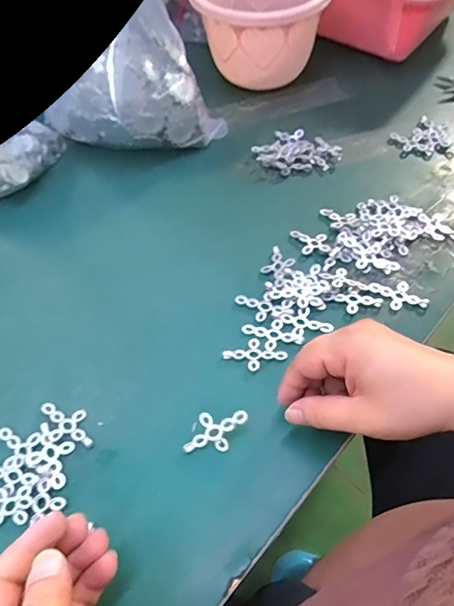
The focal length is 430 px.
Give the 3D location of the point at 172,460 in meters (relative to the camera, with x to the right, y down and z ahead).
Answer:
(-0.038, 0.111, 0.288)

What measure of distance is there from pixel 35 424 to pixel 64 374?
0.043m

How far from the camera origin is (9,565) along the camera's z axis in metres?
0.192

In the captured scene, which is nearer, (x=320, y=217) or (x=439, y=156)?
(x=320, y=217)

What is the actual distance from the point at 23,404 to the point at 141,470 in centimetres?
10.5

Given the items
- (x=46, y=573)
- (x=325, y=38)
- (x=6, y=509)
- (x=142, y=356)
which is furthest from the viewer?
(x=325, y=38)

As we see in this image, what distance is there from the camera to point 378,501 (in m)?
0.486

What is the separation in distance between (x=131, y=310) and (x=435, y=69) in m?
0.478

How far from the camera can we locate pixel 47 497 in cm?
27.4

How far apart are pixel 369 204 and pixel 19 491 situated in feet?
1.239

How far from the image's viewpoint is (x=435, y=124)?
0.490 meters

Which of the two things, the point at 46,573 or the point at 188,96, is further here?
the point at 188,96

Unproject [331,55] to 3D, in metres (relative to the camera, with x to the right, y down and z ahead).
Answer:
(0.127, -0.288, 0.570)

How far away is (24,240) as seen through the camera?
42.9 centimetres

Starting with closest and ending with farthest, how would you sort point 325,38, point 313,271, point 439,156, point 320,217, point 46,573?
point 46,573, point 313,271, point 320,217, point 439,156, point 325,38

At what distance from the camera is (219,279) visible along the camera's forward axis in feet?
1.250

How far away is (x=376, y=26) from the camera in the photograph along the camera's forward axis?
0.538m

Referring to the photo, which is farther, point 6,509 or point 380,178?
point 380,178

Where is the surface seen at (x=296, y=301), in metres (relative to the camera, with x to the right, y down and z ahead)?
(0.058, 0.001, 0.359)

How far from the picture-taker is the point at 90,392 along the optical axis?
0.324 metres

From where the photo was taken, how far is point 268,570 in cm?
84.6

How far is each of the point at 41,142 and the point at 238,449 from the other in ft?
1.203

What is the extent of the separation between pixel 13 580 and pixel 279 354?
0.221 m
